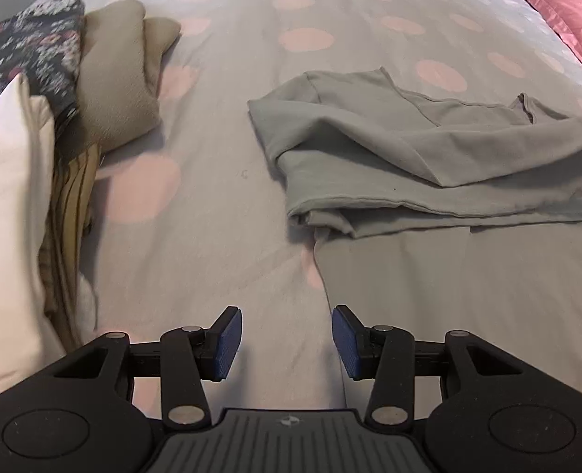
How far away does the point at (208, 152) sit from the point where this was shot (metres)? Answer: 0.282 metres
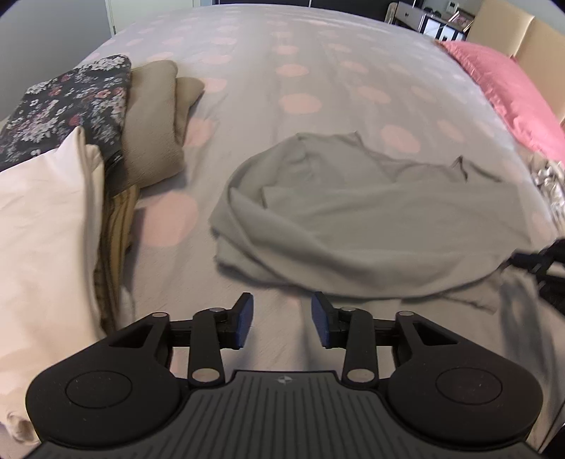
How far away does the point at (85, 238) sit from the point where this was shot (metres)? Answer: 0.148 metres
